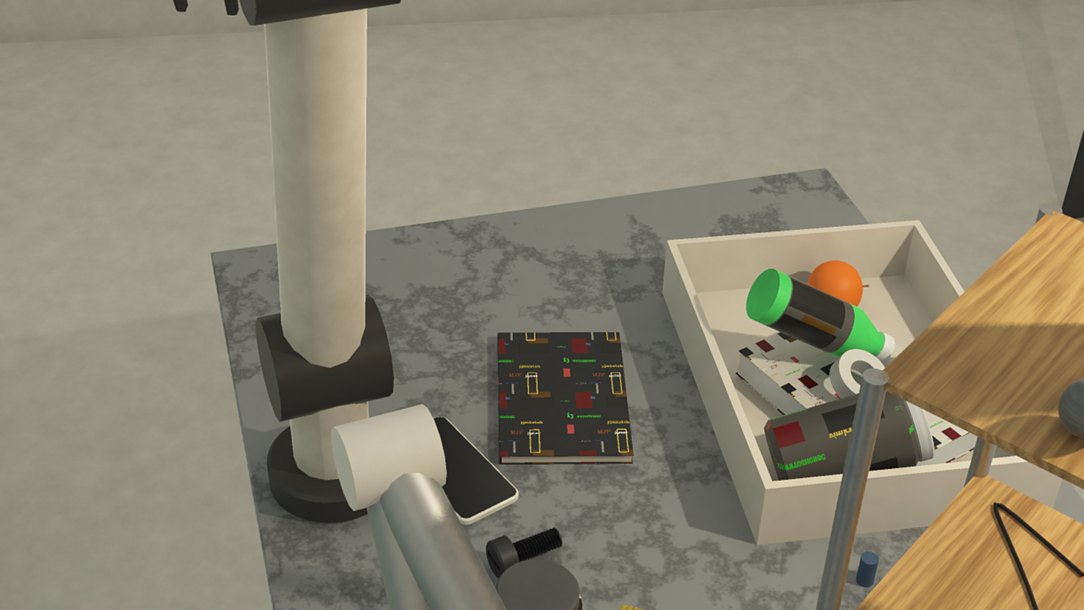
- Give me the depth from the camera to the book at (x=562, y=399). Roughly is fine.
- 1.6 m
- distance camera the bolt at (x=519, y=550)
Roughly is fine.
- 1.4 m
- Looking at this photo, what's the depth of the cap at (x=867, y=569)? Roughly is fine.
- 1.4 m
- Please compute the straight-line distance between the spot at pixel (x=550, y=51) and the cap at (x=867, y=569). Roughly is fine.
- 2.6 m
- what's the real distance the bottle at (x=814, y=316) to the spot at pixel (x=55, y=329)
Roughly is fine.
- 1.8 m
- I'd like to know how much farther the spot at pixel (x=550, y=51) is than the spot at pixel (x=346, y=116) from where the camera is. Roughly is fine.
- 2.7 m
